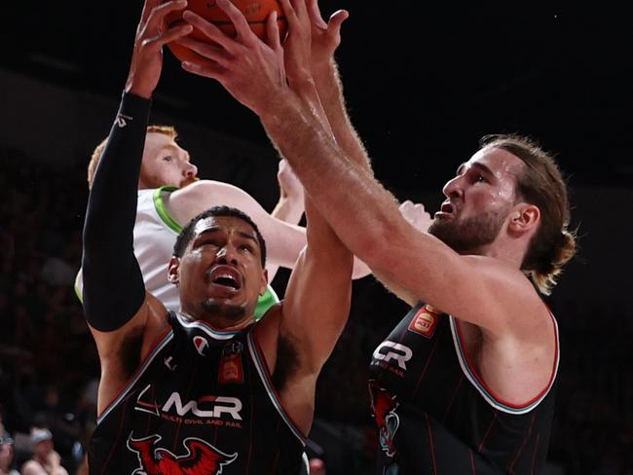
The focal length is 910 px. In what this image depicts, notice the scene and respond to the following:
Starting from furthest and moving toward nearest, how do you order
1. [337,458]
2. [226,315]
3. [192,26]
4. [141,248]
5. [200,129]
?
[200,129] > [337,458] > [141,248] > [226,315] > [192,26]

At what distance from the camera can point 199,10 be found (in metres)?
2.12

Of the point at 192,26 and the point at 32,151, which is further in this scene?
the point at 32,151

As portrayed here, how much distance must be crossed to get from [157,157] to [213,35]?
73.9 inches

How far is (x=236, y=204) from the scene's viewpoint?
10.8 ft

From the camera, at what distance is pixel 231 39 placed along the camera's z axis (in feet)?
6.74

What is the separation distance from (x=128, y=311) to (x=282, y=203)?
5.52ft

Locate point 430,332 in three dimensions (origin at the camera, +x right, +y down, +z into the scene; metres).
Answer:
(0.31, 0.26, 2.48)

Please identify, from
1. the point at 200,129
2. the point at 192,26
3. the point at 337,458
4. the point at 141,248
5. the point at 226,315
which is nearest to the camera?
the point at 192,26

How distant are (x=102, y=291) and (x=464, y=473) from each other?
1.02 metres

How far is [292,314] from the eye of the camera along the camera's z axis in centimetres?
245

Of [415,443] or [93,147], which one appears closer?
[415,443]

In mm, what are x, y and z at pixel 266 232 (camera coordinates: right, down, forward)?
(-179, -19, 3268)

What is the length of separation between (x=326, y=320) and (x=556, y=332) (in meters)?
0.62

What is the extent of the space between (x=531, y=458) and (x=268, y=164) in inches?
383

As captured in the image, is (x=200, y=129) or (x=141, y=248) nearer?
(x=141, y=248)

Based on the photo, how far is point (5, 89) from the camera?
1048 centimetres

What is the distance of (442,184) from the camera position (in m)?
12.0

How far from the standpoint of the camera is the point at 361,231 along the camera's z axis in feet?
6.96

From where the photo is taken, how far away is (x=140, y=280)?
2.41 metres

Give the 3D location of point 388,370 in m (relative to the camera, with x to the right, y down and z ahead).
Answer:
(0.19, 0.35, 2.42)

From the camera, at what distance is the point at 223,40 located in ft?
6.64

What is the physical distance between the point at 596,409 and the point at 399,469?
889 centimetres
